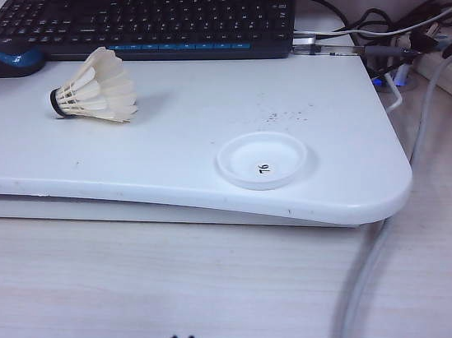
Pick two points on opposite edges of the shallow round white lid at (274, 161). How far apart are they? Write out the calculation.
True span ≈ 7.7 cm
Edges: (216, 161), (314, 161)
Span in pixels = 314 − 216 = 98 px
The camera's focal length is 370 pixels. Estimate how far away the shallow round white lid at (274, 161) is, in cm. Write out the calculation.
Depth = focal length × true span ÷ span in pixels = 370 × 7.7 ÷ 98 = 29.1 cm
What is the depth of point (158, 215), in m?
0.31
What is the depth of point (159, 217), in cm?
31.4
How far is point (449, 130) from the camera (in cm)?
41.8
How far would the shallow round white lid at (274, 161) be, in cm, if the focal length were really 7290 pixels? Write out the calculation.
Depth = focal length × true span ÷ span in pixels = 7290 × 7.7 ÷ 98 = 572.8 cm
